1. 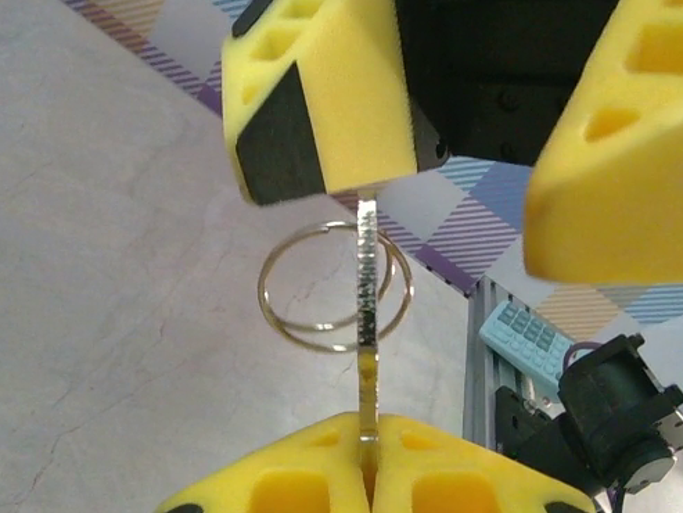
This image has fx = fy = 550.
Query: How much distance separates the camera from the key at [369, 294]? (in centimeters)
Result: 6.5 cm
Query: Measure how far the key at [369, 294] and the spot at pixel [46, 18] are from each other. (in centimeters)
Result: 62.4 cm
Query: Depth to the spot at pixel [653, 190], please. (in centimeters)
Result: 6.1 cm
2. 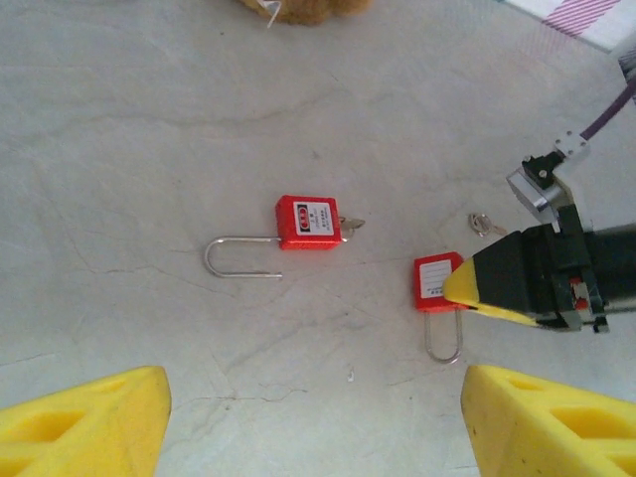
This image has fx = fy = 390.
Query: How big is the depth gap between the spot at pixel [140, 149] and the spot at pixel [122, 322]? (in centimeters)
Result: 4.3 cm
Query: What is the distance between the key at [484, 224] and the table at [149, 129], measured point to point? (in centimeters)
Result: 33.0 cm
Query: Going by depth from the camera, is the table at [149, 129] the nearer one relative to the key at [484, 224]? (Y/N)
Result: Y
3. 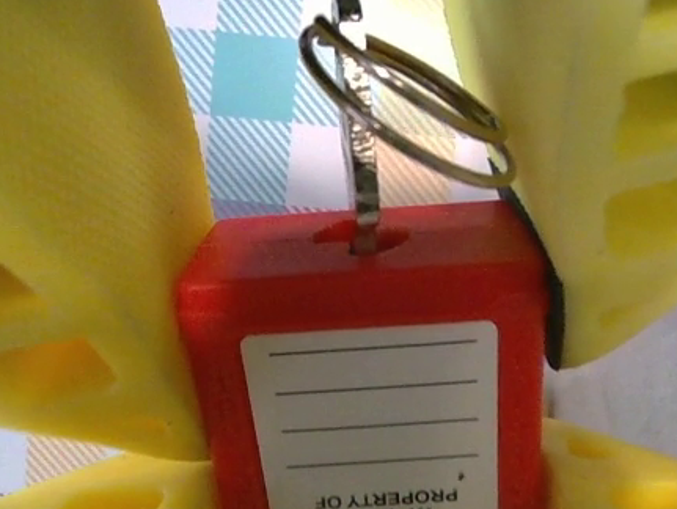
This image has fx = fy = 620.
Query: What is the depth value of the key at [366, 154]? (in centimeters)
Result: 6.9 cm
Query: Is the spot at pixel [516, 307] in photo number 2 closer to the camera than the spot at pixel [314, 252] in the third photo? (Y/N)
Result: N
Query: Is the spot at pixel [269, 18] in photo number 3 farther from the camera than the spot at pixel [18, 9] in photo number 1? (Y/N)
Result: Y
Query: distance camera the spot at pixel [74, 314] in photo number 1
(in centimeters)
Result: 33.0 cm
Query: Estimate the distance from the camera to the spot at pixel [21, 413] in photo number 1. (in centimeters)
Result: 27.4 cm
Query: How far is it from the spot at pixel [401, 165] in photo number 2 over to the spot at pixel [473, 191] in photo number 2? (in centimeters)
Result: 9.3 cm
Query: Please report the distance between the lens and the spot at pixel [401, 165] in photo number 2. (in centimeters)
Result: 38.8 cm
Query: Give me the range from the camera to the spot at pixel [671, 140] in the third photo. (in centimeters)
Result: 4.6 cm
